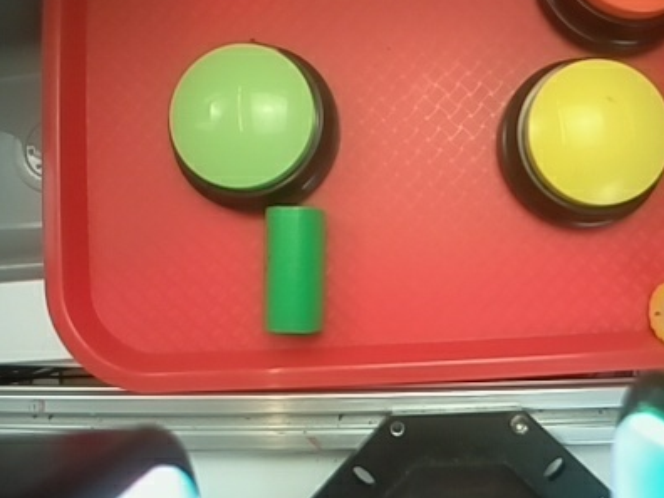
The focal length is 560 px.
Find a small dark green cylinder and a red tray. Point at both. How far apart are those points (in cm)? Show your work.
Small dark green cylinder: at (294, 269), depth ≈ 26.8 cm
Red tray: at (59, 190), depth ≈ 28.8 cm
Offset across the image ≈ 13.8 cm
Depth offset = 28.8 − 26.8 = 2.0 cm
Straight-line distance = √(offset across the image² + depth offset²) = √(13.8² + 2.0²) = 13.9 cm
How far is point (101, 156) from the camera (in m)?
0.30
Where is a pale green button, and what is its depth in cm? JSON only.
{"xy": [243, 116], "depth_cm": 26.4}
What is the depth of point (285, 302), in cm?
26.9
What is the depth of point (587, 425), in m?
0.29
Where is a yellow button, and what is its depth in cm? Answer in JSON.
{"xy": [596, 133], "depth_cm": 26.6}
